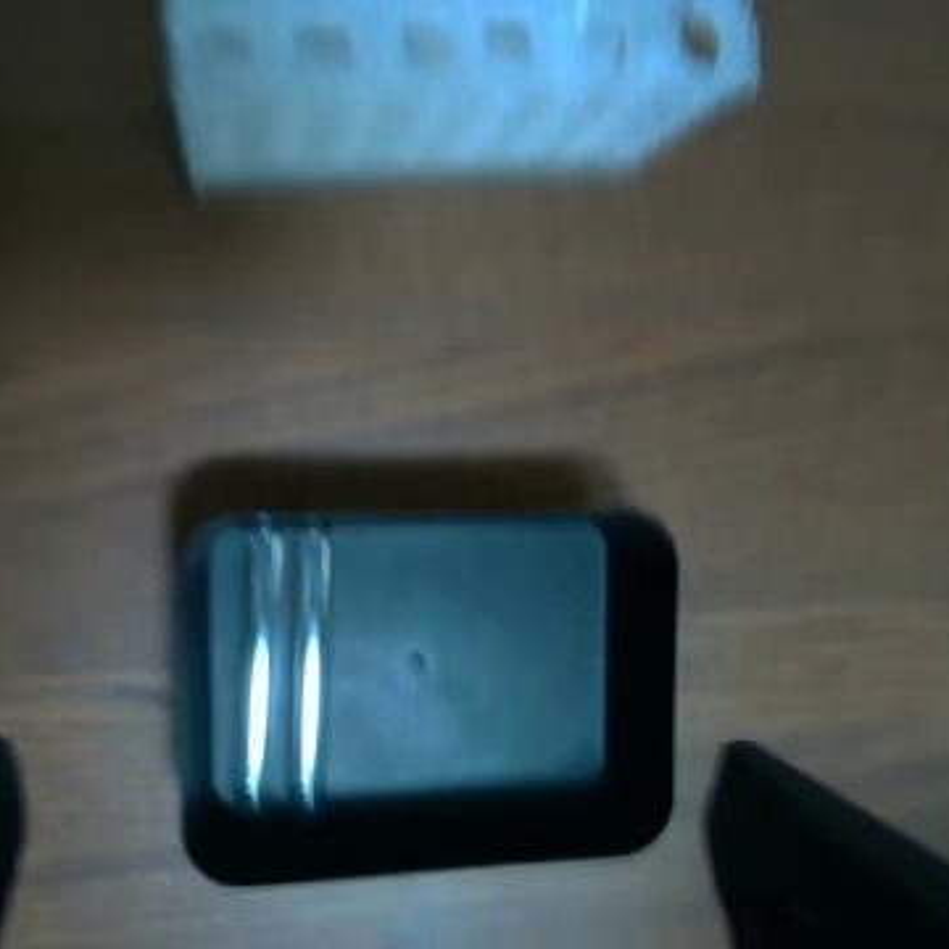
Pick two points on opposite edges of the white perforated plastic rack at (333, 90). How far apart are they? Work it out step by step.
True size: about 18.5 cm
Opposite edges: (175, 94), (749, 94)
Size in the image = 749 - 175 = 574 px
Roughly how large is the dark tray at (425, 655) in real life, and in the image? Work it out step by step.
True size: about 19.4 cm
Opposite edges: (180, 699), (670, 695)
Size in the image = sqrt((670 - 180)^2 + (699 - 695)^2) = 490 px
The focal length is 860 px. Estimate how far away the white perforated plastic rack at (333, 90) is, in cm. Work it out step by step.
Depth = focal length * true size / size in the image = 860 * 18.5 / 574 = 27.7 cm
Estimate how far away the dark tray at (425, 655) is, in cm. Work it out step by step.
Depth = focal length * true size / size in the image = 860 * 19.4 / 490 = 34.0 cm
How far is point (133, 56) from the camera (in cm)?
32.7
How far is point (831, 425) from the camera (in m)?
0.378
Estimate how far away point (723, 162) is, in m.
0.365
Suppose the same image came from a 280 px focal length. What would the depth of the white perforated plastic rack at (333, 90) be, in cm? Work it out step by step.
Depth = focal length * true size / size in the image = 280 * 18.5 / 574 = 9.0 cm
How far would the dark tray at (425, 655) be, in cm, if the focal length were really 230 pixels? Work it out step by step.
Depth = focal length * true size / size in the image = 230 * 19.4 / 490 = 9.1 cm
